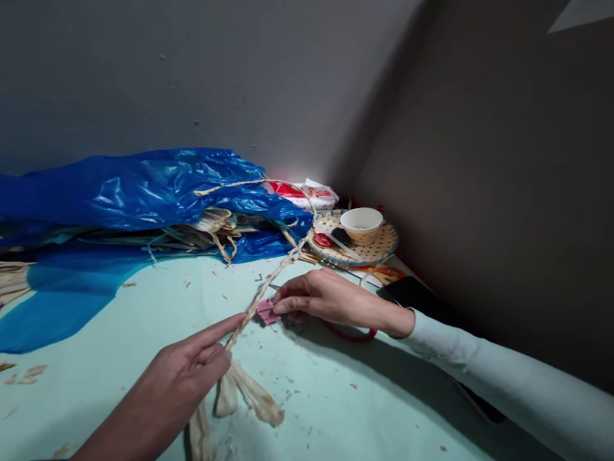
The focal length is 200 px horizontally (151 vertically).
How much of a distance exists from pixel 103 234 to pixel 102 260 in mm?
58

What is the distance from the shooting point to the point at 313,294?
22.0cm

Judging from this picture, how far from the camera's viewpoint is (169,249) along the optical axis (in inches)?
12.72

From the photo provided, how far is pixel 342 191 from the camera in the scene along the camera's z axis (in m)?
0.546

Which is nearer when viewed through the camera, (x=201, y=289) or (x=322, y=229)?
(x=201, y=289)

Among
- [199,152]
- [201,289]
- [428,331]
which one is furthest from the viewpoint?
[199,152]

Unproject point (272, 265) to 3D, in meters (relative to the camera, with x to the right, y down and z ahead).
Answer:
(-0.059, 0.080, 0.337)

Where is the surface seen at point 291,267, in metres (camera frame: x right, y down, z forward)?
(-0.026, 0.085, 0.342)

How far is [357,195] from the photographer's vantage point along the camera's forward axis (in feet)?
1.868

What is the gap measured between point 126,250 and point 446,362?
43.7 cm

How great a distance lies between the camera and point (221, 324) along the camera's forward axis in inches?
7.94

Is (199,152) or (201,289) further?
(199,152)

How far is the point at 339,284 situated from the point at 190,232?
26.5 centimetres

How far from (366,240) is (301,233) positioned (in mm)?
128

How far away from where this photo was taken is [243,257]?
329mm

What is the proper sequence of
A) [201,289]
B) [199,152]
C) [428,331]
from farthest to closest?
[199,152]
[201,289]
[428,331]

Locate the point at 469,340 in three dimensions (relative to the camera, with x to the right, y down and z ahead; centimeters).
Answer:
(13.6, 12.2, 16.8)

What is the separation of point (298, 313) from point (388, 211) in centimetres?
33.5

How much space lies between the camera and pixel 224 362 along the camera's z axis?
173 millimetres

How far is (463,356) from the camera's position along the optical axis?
0.527 feet

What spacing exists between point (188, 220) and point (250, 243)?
0.105 m

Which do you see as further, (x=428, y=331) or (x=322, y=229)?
(x=322, y=229)

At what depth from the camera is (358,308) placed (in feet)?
0.611
